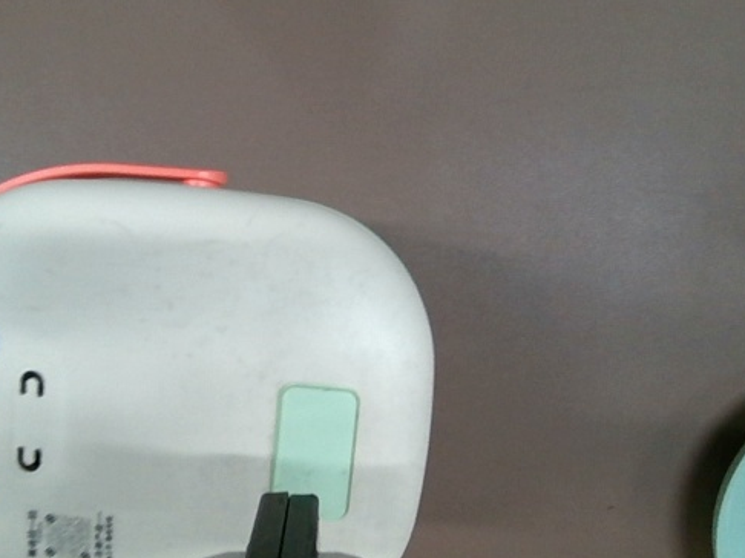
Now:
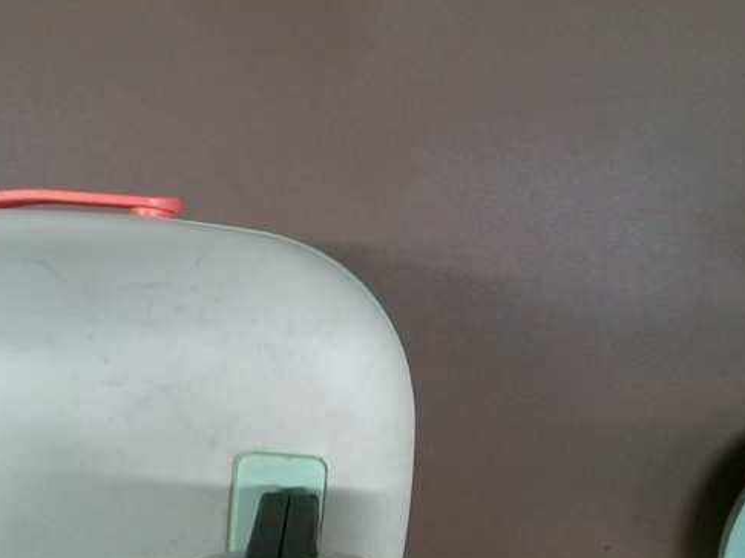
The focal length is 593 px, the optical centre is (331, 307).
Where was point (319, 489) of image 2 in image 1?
[352, 418]
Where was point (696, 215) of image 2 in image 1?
[697, 195]
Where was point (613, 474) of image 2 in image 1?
[616, 438]
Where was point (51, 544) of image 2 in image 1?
[122, 464]
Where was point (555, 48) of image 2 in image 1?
[564, 38]
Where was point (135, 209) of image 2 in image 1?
[187, 181]
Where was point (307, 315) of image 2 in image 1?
[342, 268]
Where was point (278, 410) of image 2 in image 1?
[317, 349]
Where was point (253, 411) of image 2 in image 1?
[296, 350]
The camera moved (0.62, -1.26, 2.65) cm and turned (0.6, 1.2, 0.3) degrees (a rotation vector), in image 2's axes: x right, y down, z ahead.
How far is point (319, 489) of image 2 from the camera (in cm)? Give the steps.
Same point in image 1: (352, 418)
Lens distortion: small
With the camera's turn undone = (352, 418) rotated by (-0.6, -1.2, -0.3) degrees = (340, 424)
Shift in y = 424 − 489 = -65 px
Pixels from centre = 424 − 307 = 117 px
Depth = (focal length × move down − pixels from centre × move ahead) / shift = (593 × (-1.26) − 117 × 2.65) / (-65) = (-747.18 − 310.05) / (-65) = -1057.23 / (-65) = 16.3 cm
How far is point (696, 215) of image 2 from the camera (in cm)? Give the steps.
Same point in image 1: (697, 195)
Lens distortion: small
With the camera's turn undone = (697, 195) rotated by (-0.6, -1.2, -0.3) degrees = (679, 201)
Shift in x = 679 − 696 = -17 px
Pixels from centre = 679 − 331 = 348 px
Depth = (focal length × move right − pixels from centre × move ahead) / shift = (593 × 0.62 − 348 × 2.65) / (-17) = (367.66 − 922.2) / (-17) = -554.54 / (-17) = 32.6 cm
